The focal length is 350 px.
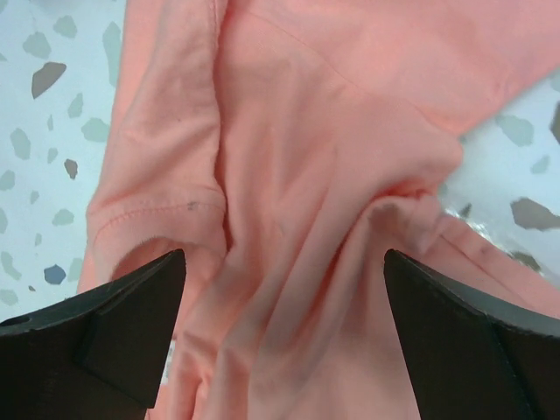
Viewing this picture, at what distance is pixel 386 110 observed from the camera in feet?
0.464

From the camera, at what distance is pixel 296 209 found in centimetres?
15.4

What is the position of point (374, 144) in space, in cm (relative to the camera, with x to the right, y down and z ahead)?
(3.5, -2.8, 13.7)

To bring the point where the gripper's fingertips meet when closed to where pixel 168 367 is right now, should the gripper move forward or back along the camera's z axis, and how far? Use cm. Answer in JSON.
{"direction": "forward", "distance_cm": 3.4}

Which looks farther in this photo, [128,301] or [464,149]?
[464,149]

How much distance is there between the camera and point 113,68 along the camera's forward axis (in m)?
0.175

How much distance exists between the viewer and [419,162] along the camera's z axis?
130 millimetres

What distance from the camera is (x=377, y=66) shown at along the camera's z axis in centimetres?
14.7

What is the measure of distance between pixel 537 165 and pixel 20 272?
28.0 centimetres

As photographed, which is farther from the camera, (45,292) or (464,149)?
(45,292)

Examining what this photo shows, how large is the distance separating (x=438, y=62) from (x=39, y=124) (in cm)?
20.7

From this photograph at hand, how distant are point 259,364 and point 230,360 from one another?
0.016 m

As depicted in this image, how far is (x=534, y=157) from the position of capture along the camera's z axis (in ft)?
0.455

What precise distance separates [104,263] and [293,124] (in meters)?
0.100

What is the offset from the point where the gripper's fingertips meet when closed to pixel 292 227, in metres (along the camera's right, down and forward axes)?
(0.004, -0.013, 0.003)

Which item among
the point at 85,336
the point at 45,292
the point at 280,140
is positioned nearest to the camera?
the point at 85,336

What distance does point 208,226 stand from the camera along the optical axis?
0.153m

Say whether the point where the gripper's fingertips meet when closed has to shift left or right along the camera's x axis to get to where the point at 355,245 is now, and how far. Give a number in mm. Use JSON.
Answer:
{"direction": "right", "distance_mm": 30}

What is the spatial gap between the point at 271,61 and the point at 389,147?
0.224ft

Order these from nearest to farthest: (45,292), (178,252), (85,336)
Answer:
(85,336)
(178,252)
(45,292)

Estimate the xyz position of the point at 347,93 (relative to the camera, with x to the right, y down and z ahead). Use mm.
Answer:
(27, -54, 150)

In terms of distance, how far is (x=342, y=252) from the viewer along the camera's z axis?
14.6cm

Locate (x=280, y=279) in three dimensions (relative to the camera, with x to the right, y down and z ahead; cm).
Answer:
(-0.3, 2.9, 15.5)

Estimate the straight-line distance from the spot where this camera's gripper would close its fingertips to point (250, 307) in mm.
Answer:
32

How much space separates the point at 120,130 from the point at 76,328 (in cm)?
9.9

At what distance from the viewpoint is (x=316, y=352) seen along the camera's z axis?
155mm

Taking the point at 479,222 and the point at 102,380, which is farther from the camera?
the point at 479,222
